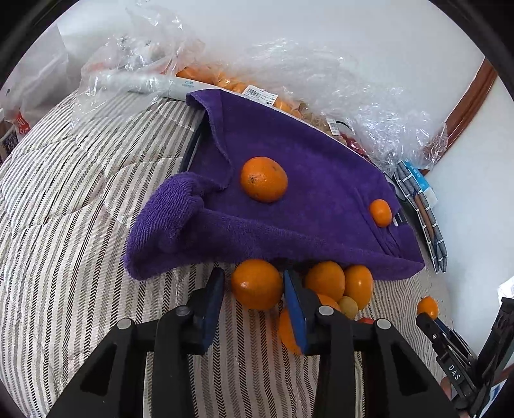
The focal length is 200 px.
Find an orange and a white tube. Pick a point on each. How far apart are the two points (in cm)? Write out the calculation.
Orange: at (257, 285), depth ≈ 11.0 cm
White tube: at (145, 84), depth ≈ 18.5 cm
Gap in the image plane ≈ 26.4 cm
Depth gap = 18.5 − 11.0 = 7.5 cm
Straight-line distance = √(gap in the image plane² + depth gap²) = √(26.4² + 7.5²) = 27.4 cm
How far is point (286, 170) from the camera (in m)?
0.223
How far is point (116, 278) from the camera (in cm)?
9.6
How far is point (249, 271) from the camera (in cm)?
11.4
